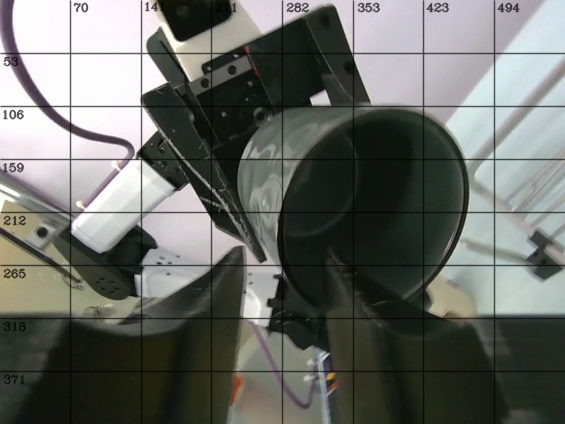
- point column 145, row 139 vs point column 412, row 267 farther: point column 145, row 139
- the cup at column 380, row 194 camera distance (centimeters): 18.3
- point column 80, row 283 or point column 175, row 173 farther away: point column 80, row 283
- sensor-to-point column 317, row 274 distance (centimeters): 16.3
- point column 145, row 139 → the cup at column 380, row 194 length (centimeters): 65.2
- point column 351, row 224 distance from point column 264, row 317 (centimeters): 32.0
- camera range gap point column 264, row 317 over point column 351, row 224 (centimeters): 28.2
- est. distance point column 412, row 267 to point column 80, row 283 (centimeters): 94.4
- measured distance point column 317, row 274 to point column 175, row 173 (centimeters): 24.1
